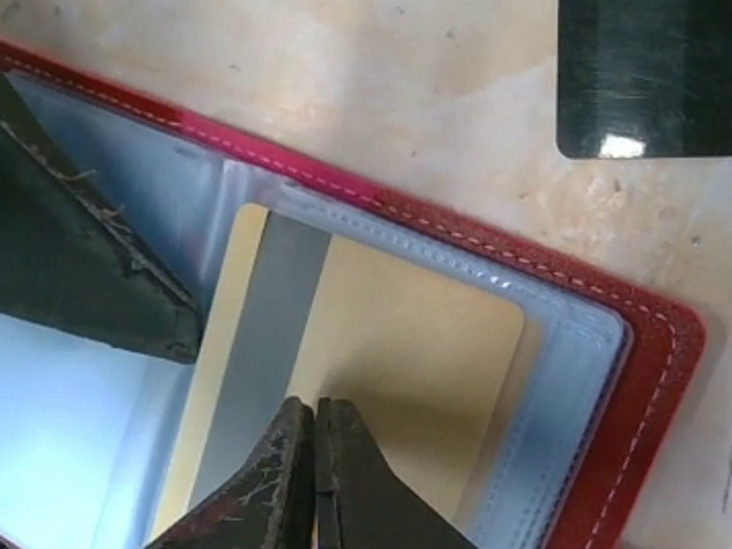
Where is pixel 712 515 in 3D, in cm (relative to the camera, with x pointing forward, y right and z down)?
(13.8, 5.4, 3.7)

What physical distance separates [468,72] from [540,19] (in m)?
0.014

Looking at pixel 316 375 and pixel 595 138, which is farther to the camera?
pixel 316 375

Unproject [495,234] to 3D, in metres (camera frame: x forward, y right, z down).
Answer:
(0.148, 0.021, -0.007)

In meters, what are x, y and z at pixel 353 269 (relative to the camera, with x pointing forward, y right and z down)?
(0.155, -0.002, -0.001)

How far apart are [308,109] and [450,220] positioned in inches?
1.31

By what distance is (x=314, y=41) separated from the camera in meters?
0.158

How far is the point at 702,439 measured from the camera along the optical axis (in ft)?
0.450

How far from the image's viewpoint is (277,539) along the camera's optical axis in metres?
0.087

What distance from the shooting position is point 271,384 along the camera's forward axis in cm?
16.3

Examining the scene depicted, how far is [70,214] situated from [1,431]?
0.209 ft

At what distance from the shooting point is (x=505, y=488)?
149 millimetres

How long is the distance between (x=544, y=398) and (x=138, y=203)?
0.280ft

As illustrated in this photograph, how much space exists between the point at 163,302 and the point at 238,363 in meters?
0.018

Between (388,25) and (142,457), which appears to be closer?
(388,25)

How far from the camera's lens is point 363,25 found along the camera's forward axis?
15.4 centimetres

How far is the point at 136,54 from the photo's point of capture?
175 mm

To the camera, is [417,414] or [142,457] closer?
[417,414]

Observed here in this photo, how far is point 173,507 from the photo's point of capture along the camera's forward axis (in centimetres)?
17.5

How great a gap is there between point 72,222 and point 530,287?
80 millimetres

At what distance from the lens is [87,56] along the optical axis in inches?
7.09
